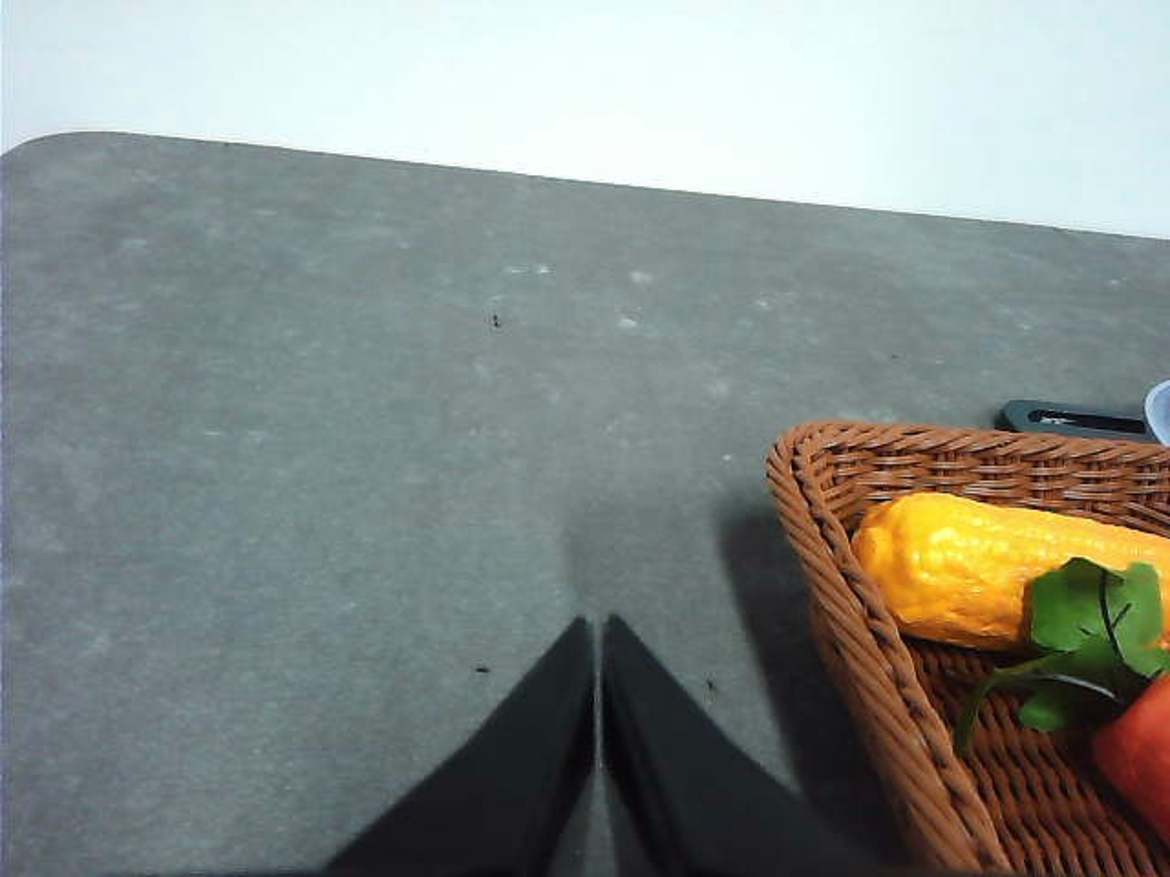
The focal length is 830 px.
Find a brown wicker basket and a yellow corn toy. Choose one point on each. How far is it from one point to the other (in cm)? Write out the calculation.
Brown wicker basket: at (1026, 804), depth ≈ 23.5 cm
Yellow corn toy: at (953, 561), depth ≈ 25.6 cm
Difference in the image plane ≈ 6.7 cm
Depth difference = 25.6 - 23.5 = 2.1 cm
Distance = sqrt(difference in the image plane^2 + depth difference^2) = sqrt(6.7^2 + 2.1^2) = 7.0 cm
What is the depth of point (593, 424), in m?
0.40
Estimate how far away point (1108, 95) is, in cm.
73.0
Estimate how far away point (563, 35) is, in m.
0.66
